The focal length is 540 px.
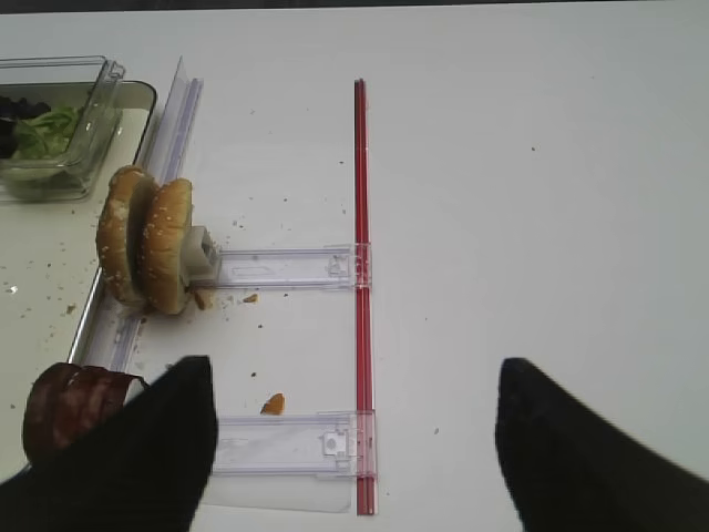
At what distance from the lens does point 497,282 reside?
0.403 m

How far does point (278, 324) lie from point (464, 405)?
13.8cm

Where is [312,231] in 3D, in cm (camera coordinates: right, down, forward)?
(-3.6, -1.5, 43.4)

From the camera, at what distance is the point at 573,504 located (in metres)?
0.083

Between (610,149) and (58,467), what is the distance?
19.86 inches

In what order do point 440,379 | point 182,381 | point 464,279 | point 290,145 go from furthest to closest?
point 290,145, point 464,279, point 440,379, point 182,381

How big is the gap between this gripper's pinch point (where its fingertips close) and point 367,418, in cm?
23.5

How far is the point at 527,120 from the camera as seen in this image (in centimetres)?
51.1

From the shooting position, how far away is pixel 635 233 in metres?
0.429

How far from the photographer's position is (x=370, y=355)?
0.369 metres

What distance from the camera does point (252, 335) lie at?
1.242 feet

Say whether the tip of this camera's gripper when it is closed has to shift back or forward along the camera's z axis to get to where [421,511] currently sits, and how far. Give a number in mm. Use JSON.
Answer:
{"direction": "forward", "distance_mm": 192}

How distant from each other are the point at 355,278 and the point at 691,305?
242 millimetres

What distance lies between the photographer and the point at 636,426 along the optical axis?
0.339 metres

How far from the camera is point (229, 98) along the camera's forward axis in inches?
21.12

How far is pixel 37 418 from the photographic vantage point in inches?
11.05

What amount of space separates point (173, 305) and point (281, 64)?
31.5 cm

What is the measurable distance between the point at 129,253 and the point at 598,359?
1.020ft

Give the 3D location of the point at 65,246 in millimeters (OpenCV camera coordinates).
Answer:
(-228, -2, 425)

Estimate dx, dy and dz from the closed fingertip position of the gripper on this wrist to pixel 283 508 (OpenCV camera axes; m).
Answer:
(-0.043, 0.116, 0.194)

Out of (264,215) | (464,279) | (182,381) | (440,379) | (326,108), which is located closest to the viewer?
(182,381)

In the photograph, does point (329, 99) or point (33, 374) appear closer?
point (33, 374)

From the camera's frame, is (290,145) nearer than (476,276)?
No

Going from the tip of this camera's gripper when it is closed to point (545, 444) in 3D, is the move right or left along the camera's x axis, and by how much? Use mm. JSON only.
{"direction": "right", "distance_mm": 33}

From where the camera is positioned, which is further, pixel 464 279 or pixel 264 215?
pixel 264 215

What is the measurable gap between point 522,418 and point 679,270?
368mm

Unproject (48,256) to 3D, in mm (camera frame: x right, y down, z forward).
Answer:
(-238, 6, 420)
